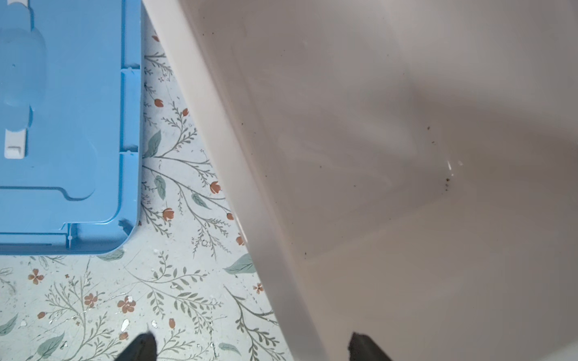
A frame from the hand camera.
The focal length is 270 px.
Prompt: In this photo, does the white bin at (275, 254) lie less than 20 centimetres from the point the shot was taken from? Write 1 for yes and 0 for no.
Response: 1

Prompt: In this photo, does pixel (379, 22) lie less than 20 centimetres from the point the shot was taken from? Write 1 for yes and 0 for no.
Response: 0

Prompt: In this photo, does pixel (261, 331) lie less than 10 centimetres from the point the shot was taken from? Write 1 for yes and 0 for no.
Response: 0

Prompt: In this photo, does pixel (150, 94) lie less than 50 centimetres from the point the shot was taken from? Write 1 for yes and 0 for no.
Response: 1

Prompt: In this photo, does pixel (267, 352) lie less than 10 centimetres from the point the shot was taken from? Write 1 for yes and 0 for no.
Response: 0

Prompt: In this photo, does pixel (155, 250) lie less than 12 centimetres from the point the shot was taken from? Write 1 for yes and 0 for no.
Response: 0

